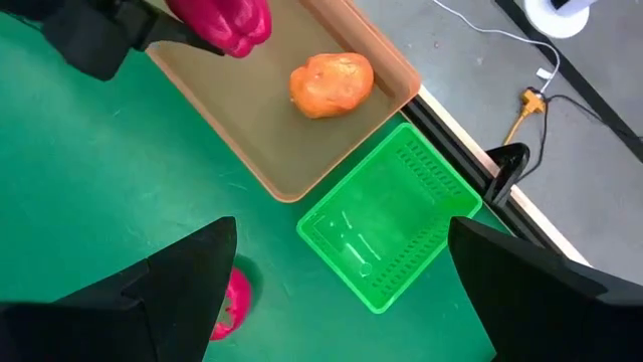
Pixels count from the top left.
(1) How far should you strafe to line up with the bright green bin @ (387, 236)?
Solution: right by 63 millimeters
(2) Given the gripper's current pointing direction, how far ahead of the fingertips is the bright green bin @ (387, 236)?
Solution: ~219 millimeters
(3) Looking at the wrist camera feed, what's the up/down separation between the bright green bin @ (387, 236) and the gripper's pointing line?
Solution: down by 130 millimeters
